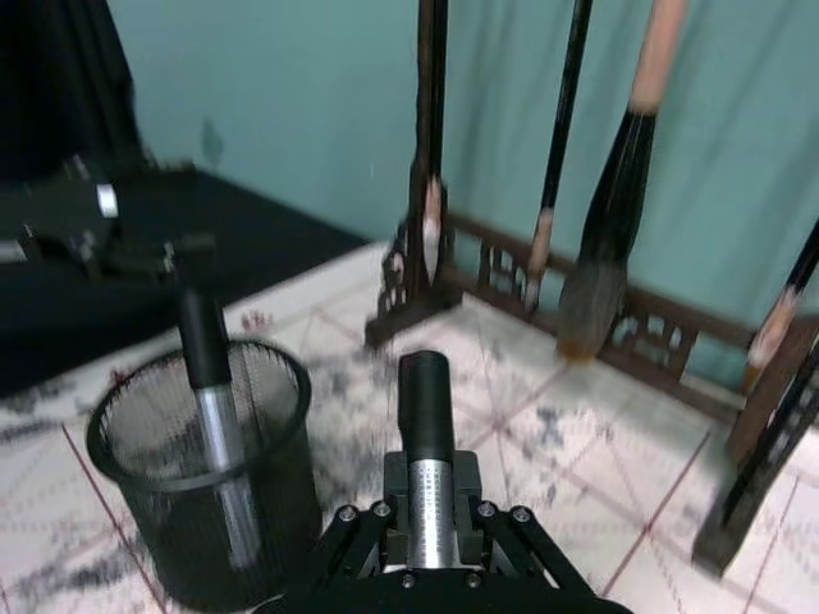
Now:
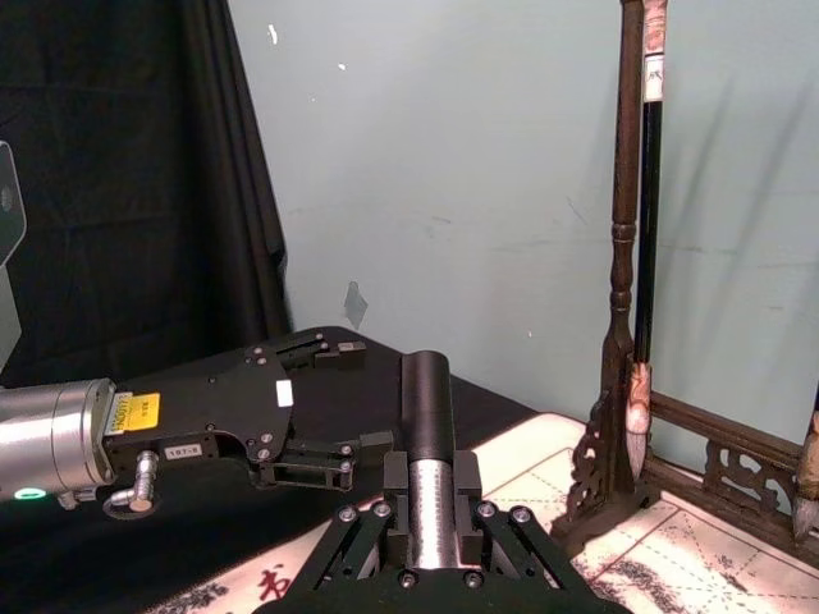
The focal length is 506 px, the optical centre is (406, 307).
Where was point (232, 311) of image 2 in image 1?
[74, 148]
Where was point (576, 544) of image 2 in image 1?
[386, 335]
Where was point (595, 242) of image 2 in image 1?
hidden
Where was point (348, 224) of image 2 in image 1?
[196, 51]
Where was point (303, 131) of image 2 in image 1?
out of view
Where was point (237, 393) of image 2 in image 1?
[58, 200]
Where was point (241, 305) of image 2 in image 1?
[84, 141]
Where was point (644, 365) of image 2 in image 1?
[435, 178]
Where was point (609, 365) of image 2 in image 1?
[414, 184]
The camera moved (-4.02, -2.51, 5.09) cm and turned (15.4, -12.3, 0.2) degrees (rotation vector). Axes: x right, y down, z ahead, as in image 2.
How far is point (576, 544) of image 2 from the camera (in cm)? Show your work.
In image 1: (386, 335)
Lens distortion: small
Corrected for the turn = (386, 335) rotated by (-15.4, 12.3, -0.2) degrees = (498, 479)
Disparity in x = 498 - 576 = -78 px
Pixels from centre = 498 - 406 = 92 px
Depth = (focal length * move right - pixels from centre * move ahead) / disparity = (506 * (-4.02) - 92 * 5.09) / (-78) = (-2034.12 - 468.28) / (-78) = -2502.4 / (-78) = 32.1 cm
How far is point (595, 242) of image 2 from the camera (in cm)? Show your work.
In image 1: hidden, so can't triangulate
Estimated depth ≈ 41.3 cm
